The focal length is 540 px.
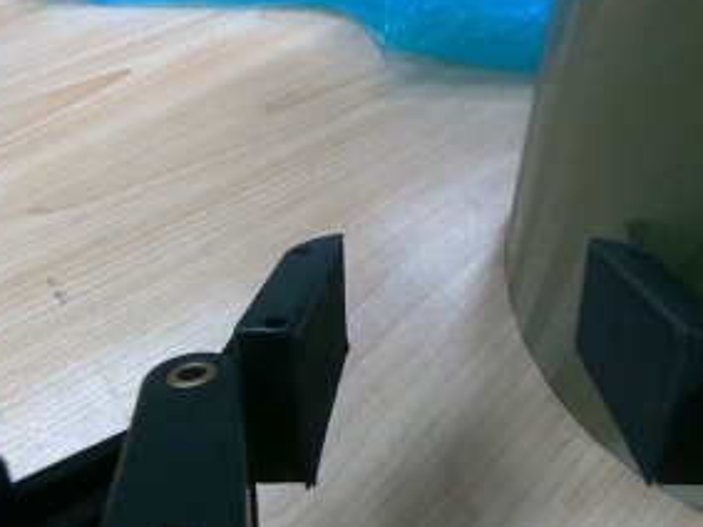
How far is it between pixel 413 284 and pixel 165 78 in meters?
0.142

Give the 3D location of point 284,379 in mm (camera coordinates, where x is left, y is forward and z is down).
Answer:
(9, 76, 16)

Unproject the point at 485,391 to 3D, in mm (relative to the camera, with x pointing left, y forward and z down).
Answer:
(-41, 159, 38)

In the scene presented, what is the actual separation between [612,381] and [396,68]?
186 millimetres

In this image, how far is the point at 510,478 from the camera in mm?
145

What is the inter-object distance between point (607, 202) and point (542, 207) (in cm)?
3.1

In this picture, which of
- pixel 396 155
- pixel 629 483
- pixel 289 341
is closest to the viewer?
pixel 289 341

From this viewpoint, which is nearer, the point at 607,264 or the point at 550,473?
the point at 607,264

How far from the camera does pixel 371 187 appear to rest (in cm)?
20.2

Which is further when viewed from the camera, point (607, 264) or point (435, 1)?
point (435, 1)

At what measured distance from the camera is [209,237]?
0.634ft

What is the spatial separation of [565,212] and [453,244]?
3.04 inches

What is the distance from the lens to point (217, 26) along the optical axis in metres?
0.255

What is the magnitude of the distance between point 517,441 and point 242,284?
3.92 inches

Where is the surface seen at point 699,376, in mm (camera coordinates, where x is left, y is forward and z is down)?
(-47, 67, 15)

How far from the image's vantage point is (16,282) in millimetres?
187

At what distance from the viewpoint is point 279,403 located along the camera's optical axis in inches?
3.03

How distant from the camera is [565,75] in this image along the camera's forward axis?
10.8cm

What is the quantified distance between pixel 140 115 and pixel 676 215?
205mm

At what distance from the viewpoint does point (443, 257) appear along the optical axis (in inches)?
7.26

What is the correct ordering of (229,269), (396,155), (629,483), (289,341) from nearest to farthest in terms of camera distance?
(289,341) → (629,483) → (229,269) → (396,155)

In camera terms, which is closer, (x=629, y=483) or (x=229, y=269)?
(x=629, y=483)

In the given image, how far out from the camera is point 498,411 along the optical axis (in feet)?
0.510
